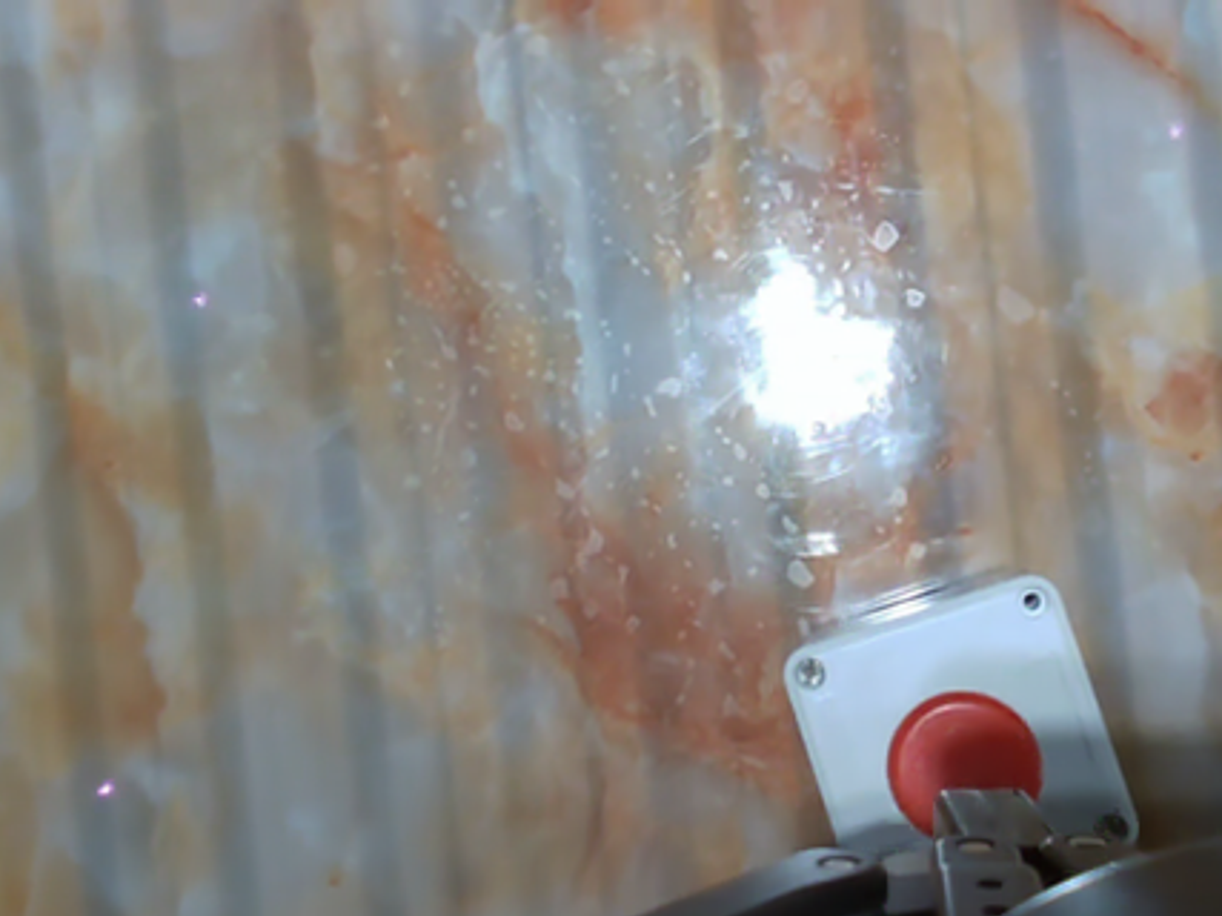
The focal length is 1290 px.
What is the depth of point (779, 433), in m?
0.39
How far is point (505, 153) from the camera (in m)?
0.40
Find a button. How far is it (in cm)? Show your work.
Pixel: (963, 745)
Opposite edges: (891, 780), (1031, 730)
Size in pixels = sqrt((1031 - 891)^2 + (780 - 730)^2) = 149 px
Real size ≈ 3.4 cm
Depth = focal length * real size / size in pixels = 1290 * 3.4 / 149 = 29.4 cm
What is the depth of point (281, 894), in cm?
40.3
